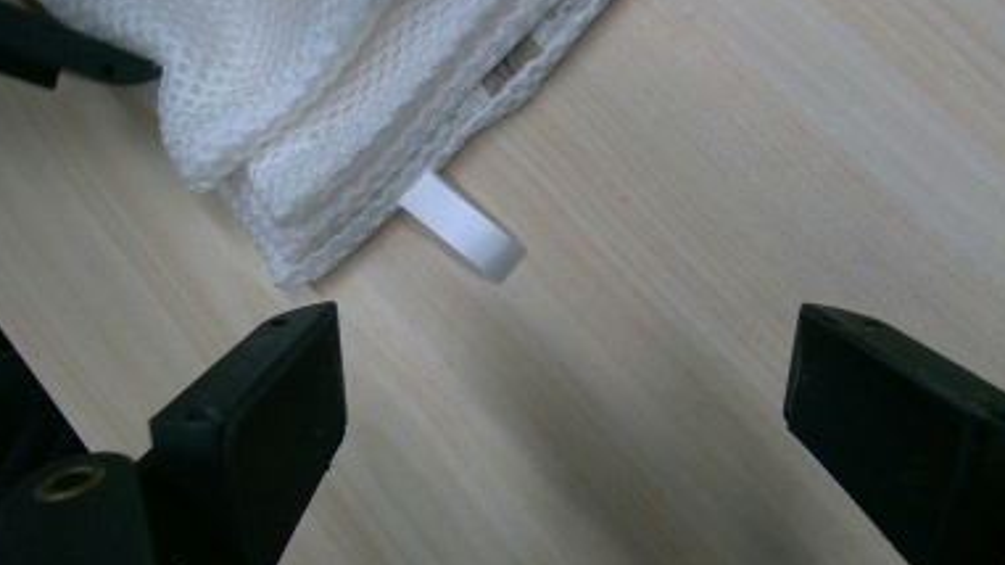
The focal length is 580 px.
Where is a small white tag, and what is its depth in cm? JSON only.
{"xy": [465, 228], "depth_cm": 13.6}
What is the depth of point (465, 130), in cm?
13.8
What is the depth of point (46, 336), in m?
0.16
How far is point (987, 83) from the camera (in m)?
0.12
